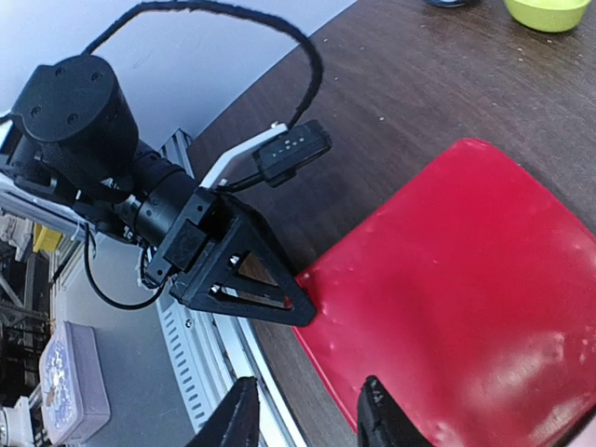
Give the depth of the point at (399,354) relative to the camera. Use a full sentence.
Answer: In this image, the depth of the point at (399,354) is roughly 0.163 m.
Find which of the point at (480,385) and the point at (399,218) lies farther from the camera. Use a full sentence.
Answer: Of the point at (480,385) and the point at (399,218), the camera is farther from the point at (399,218).
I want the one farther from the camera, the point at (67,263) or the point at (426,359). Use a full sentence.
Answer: Comparing the point at (67,263) with the point at (426,359), the object at greater depth is the point at (67,263).
